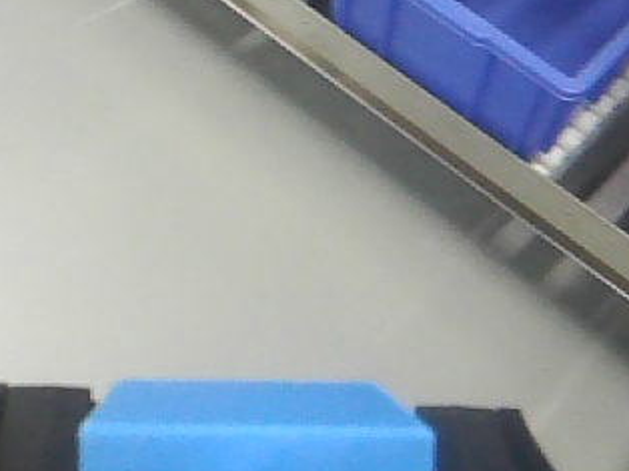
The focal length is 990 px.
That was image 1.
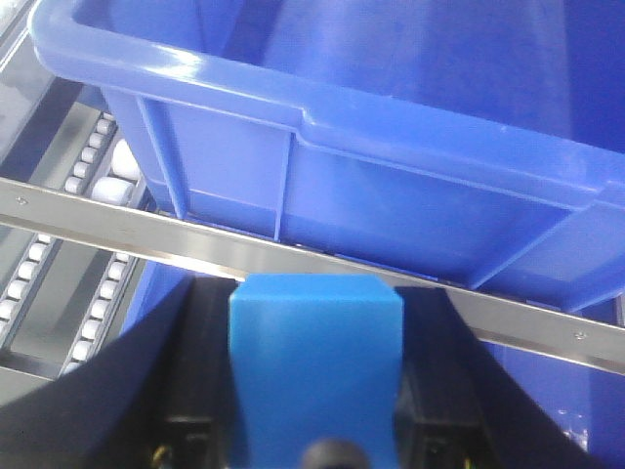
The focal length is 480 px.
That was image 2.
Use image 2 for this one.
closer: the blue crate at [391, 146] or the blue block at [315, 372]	The blue block.
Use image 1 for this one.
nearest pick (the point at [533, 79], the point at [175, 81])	The point at [533, 79].
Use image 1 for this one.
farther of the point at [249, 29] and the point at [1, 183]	The point at [249, 29].
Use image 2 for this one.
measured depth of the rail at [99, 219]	0.35 meters.
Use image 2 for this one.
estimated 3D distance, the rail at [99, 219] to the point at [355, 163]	0.21 meters.
